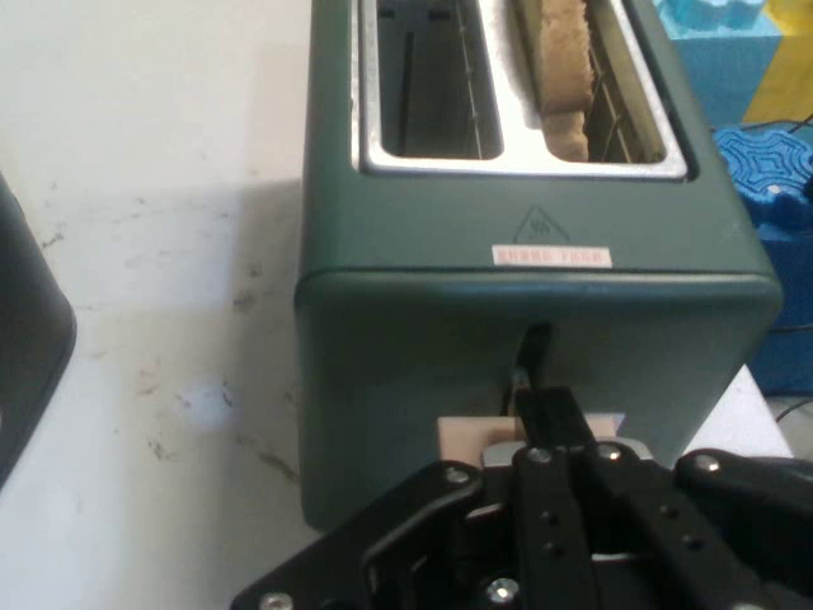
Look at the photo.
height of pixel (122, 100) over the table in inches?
0.0 in
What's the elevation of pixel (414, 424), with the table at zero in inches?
3.7 in
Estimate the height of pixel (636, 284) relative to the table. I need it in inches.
6.1 in
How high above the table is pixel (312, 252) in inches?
6.1 in
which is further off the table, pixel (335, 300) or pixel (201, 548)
pixel (335, 300)
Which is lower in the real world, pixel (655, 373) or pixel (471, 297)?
pixel (655, 373)
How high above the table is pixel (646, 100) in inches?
6.2 in
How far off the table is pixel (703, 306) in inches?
5.9 in
